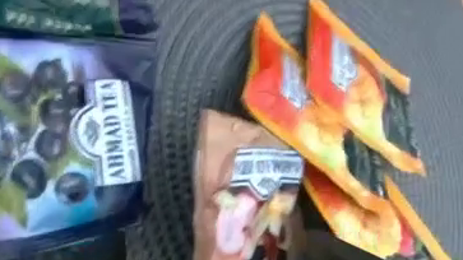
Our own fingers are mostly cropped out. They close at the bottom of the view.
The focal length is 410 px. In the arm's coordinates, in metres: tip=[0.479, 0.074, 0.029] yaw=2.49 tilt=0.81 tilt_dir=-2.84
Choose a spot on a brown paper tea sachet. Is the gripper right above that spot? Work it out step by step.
Brown paper tea sachet: pixel (248, 168)
Where the gripper would land: (191, 255)
Error right in the image ≈ 0.016 m
Error up in the image ≈ 0.027 m
Image right, in the arm's axes = (cos(yaw), sin(yaw)) = (cos(2.49), sin(2.49)) = (-0.795, 0.606)
Image up, in the arm's axes = (-sin(yaw), cos(yaw)) = (-0.606, -0.795)
Move = error right * image right + error up * image up = 0.016 * (-0.795, 0.606) + 0.027 * (-0.606, -0.795) = (-0.029, -0.012) m
Target = tip + move = (0.479, 0.074) + (-0.029, -0.012) = (0.450, 0.062) m
Length of the move = sqrt((-0.029)^2 + (-0.012)^2) = 0.031 m
Lined up (within 0.02 m)? 0.031 >= 0.02, so no
